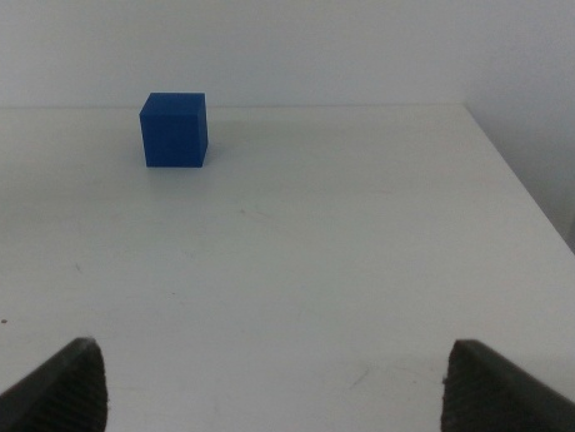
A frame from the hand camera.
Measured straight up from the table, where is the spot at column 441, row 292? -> around 0.000 m
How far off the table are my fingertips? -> around 0.150 m
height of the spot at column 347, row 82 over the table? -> around 0.023 m
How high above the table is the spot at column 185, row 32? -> around 0.078 m
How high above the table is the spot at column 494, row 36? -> around 0.073 m
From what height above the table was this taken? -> around 0.242 m
